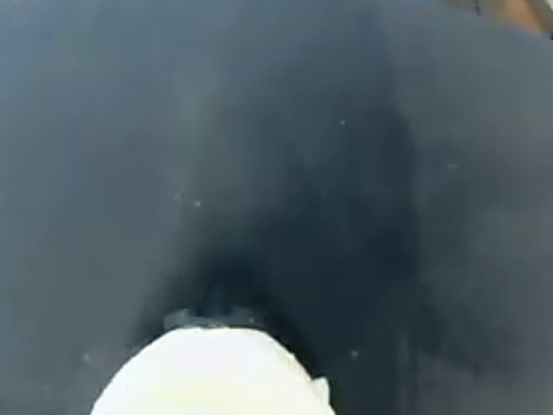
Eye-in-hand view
(1) Please report the distance between the lens and the surface at (439,23).
Solution: 26.3 centimeters or so.
(2) Please report the distance between the lens and the surface at (241,293).
Solution: 19.2 centimeters or so.
(3) Please report the distance between the lens and the surface at (209,157).
Solution: 21.8 centimeters or so.
